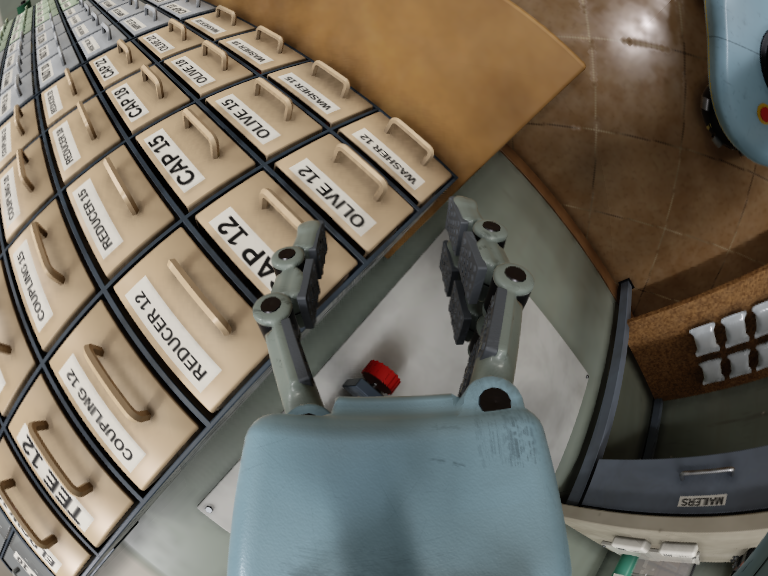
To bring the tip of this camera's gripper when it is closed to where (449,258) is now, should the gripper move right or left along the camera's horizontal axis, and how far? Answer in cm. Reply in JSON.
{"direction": "right", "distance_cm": 3.1}

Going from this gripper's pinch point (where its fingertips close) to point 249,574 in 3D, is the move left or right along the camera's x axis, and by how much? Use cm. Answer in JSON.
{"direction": "left", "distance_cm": 2.4}

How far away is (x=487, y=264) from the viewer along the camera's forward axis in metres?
0.097

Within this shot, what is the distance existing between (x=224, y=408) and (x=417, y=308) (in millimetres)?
393

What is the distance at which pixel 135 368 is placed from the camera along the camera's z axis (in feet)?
0.459

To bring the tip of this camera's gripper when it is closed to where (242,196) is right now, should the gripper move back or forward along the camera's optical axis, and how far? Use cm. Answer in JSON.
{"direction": "forward", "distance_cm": 6.5}

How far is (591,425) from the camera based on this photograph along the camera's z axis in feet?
2.091

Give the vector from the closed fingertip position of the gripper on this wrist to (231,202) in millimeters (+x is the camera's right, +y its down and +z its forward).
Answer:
(-122, -45, 59)

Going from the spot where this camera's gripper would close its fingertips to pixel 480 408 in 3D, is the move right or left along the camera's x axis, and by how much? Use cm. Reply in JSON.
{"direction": "right", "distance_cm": 2.0}

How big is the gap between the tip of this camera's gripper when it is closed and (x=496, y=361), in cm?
8.9

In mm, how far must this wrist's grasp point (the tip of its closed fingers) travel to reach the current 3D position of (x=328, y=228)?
103

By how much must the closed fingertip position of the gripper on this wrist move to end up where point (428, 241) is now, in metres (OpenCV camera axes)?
(0.091, -0.072, 0.447)

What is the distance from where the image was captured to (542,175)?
2.873 ft

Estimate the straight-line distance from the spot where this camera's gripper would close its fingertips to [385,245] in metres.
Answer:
0.105

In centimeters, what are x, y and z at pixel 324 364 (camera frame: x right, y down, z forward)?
(-9.0, 11.6, 42.6)

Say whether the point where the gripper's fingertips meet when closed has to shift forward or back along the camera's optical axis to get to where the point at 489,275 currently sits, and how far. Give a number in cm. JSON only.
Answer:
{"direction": "back", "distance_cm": 4.6}

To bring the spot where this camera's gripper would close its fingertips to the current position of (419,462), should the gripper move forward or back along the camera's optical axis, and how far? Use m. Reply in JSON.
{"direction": "back", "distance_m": 0.097}

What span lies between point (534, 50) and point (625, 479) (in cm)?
78.9

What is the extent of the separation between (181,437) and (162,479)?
0.038 m

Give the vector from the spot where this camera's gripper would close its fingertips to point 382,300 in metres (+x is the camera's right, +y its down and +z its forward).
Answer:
(-0.003, 0.044, 0.350)
